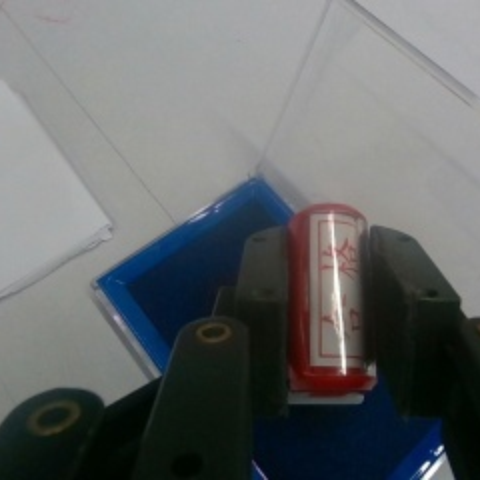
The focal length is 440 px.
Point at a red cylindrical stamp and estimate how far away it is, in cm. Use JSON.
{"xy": [333, 373], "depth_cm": 8.4}
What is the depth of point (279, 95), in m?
0.24
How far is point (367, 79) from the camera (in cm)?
25.4
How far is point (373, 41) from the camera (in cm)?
27.0
